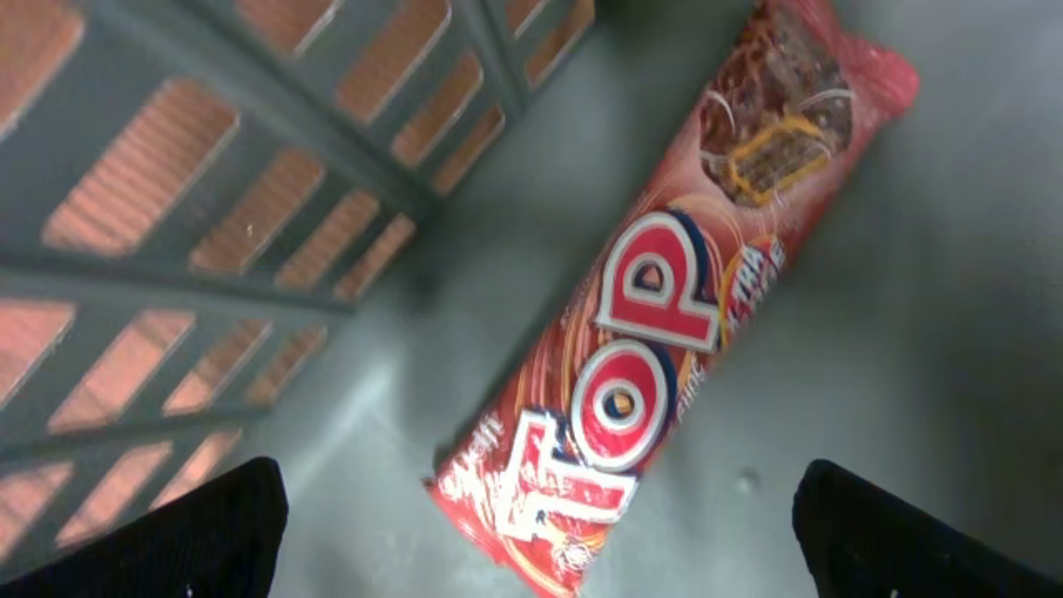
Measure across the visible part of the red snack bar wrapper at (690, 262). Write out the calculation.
True span ≈ 17.1 cm
Opposite edges: (490, 553), (847, 35)
Span in the image = √((847 - 490)² + (553 - 35)²) = 629 px
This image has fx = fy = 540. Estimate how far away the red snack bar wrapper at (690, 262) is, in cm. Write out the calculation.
Distance from the camera = focal length × true span / span in the image = 540 × 17.1 / 629 = 14.7 cm
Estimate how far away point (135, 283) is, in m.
0.078
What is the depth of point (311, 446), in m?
0.160
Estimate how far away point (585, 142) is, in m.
0.153
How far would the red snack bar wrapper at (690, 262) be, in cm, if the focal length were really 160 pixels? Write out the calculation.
Distance from the camera = focal length × true span / span in the image = 160 × 17.1 / 629 = 4.3 cm
